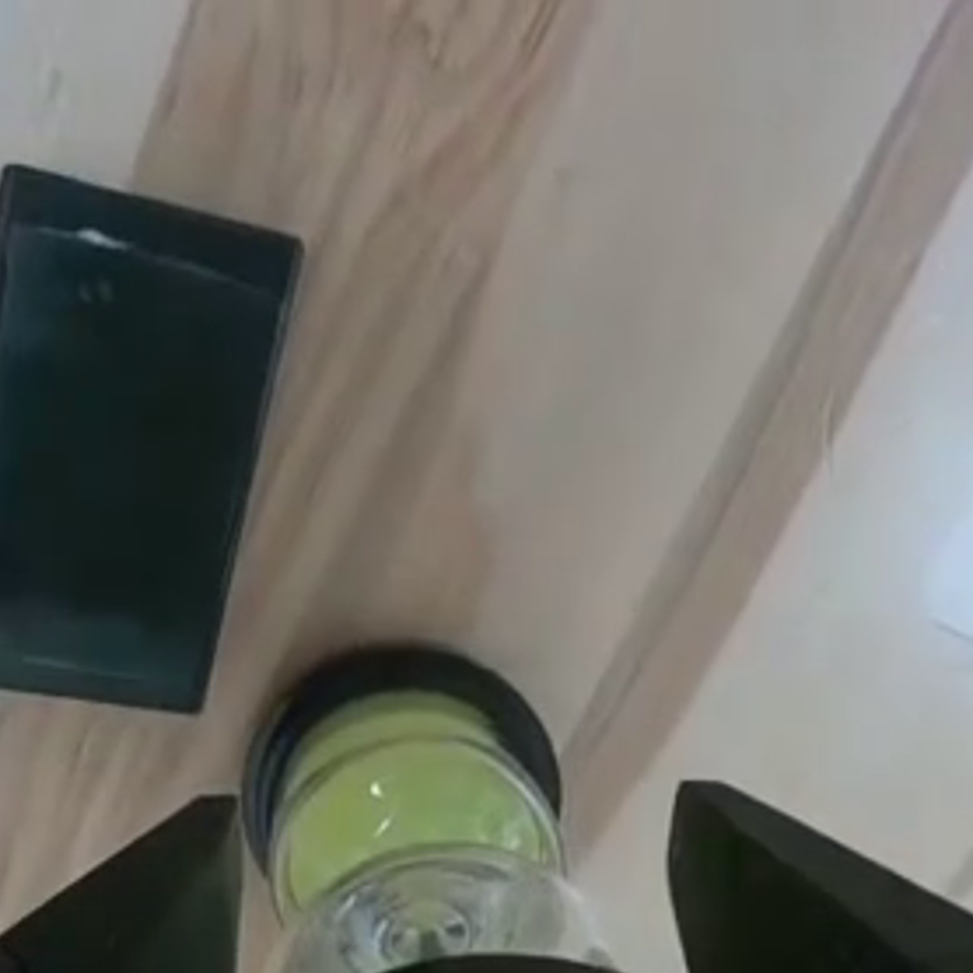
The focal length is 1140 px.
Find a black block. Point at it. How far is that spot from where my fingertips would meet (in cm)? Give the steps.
Where the fingertips would meet: at (470, 836), depth ≈ 11.0 cm
Black block: at (113, 439), depth ≈ 13.4 cm
Ahead = object depth - fingertip depth = 13.4 - 11.0 = 2.4 cm
Right of the fingertips ≈ -4.0 cm
Down from the fingertips ≈ -4.3 cm
Straight-line distance = sqrt(ahead^2 + right^2 + down^2) = sqrt(2.4^2 + (-4.0)^2 + (-4.3)^2) = 6.3 cm
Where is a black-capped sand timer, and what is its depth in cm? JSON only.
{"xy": [404, 785], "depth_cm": 13.5}
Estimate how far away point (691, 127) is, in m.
0.148
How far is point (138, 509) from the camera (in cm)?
13.7
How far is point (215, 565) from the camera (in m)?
0.142
